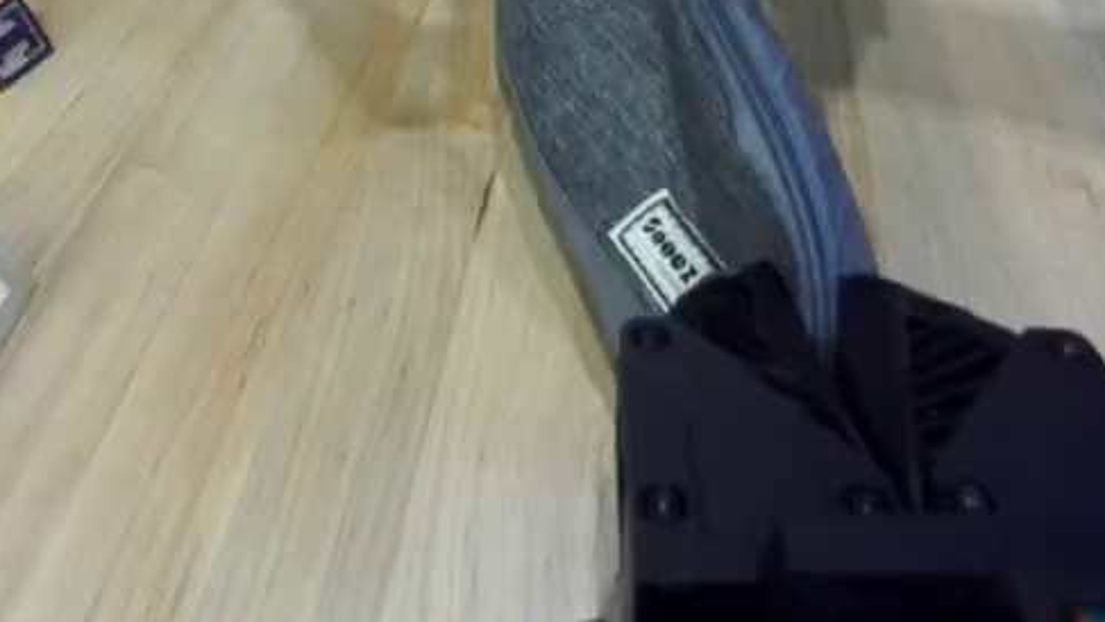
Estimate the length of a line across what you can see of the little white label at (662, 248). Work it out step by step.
Real size ≈ 2.1 cm
Edge pixels: (632, 270), (693, 227)
Size in the image = √((693 - 632)² + (270 - 227)²) = 75 px
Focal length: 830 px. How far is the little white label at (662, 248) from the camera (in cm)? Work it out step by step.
Distance = focal length · real size / size in the image = 830 · 2.1 / 75 = 23.2 cm
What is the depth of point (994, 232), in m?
0.277
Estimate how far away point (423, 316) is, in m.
0.258
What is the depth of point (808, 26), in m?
0.351
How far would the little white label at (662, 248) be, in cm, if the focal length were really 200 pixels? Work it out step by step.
Distance = focal length · real size / size in the image = 200 · 2.1 / 75 = 5.6 cm
